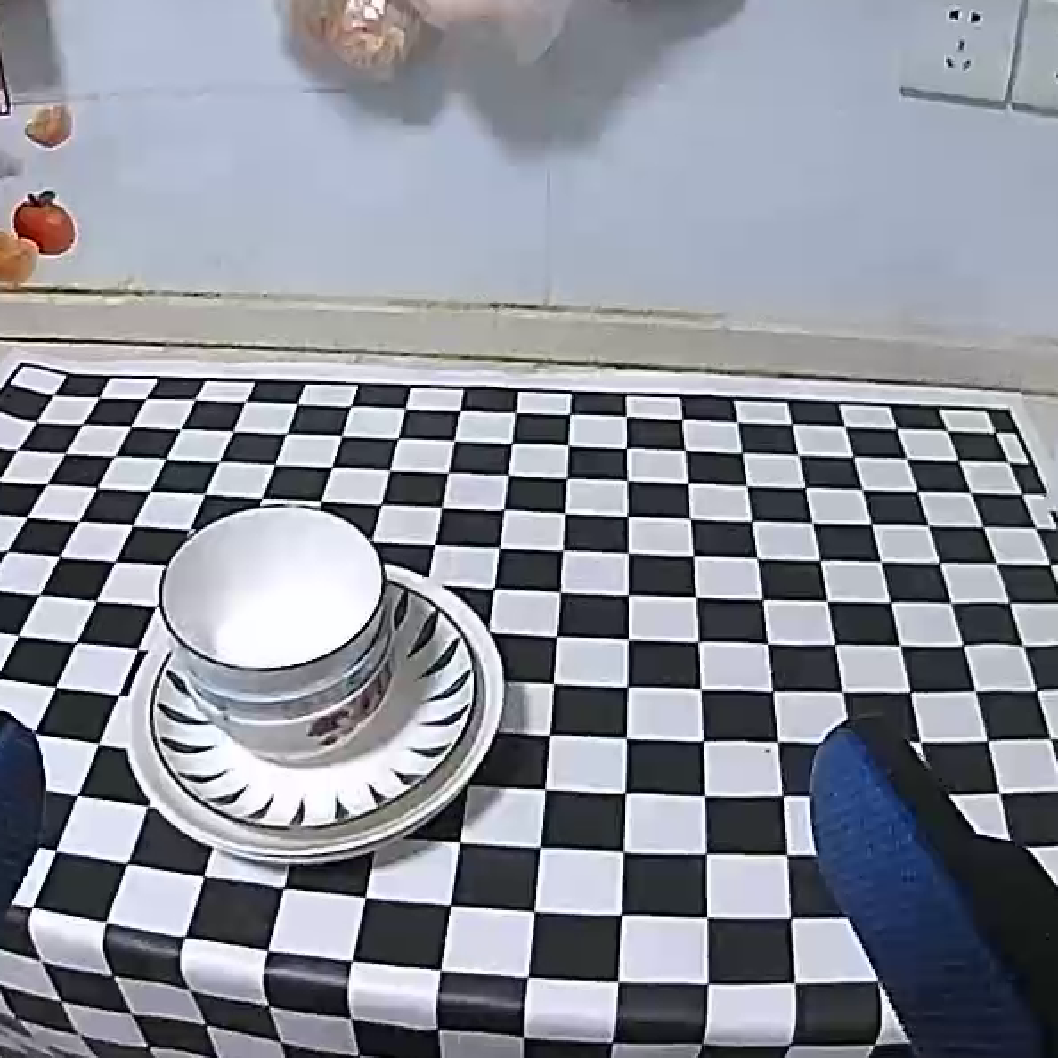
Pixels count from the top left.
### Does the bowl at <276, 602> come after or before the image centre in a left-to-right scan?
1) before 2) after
1) before

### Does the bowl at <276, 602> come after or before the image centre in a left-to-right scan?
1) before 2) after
1) before

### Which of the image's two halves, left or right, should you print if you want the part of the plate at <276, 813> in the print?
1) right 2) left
2) left

